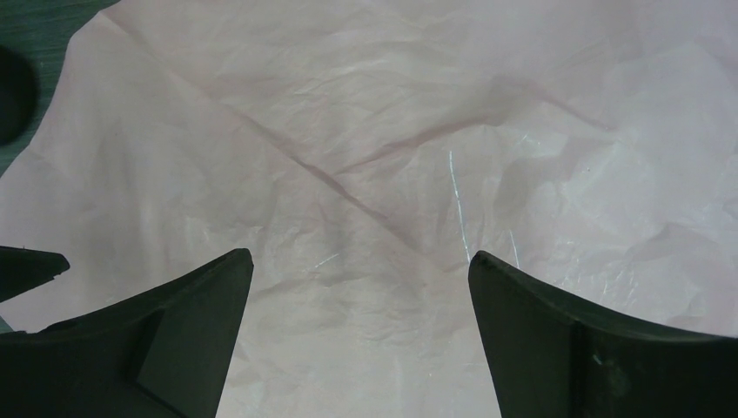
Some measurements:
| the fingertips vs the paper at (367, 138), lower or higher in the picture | Lower. |
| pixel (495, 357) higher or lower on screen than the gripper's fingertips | Lower. |
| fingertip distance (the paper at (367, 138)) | 15.9 cm. |
